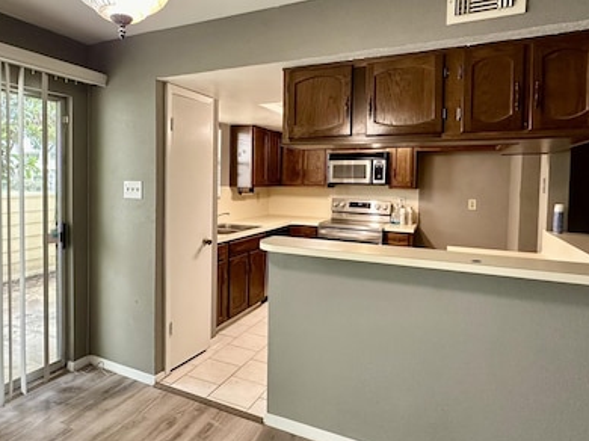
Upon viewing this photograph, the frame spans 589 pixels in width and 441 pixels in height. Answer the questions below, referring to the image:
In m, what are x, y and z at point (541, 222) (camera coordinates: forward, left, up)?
(3.76, -2.12, 0.00)

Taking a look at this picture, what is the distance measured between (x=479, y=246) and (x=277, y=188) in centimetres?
269

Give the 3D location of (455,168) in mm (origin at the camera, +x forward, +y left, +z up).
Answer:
(4933, -1860, 634)

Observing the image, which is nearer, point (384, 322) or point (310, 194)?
point (384, 322)

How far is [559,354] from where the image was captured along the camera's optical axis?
79.0 inches

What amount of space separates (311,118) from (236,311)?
7.82 feet

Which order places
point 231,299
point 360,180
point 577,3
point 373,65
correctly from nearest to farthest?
1. point 577,3
2. point 373,65
3. point 231,299
4. point 360,180

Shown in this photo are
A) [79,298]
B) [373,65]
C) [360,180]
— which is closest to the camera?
[373,65]

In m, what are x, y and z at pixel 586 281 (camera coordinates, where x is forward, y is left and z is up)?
(1.82, -1.19, -0.24)

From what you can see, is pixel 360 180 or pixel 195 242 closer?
pixel 195 242

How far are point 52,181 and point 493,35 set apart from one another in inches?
113

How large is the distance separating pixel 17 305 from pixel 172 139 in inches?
62.0

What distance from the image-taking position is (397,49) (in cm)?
218

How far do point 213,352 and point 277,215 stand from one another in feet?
8.87

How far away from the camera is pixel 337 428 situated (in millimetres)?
2429

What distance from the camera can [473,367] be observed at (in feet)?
7.05

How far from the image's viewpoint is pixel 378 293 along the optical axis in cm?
229

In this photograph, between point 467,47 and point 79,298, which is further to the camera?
point 79,298

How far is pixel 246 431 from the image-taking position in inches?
98.5

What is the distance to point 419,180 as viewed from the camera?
5081 mm

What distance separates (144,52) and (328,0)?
4.50 feet

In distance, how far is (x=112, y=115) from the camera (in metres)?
2.90

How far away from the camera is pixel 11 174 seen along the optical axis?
238 cm
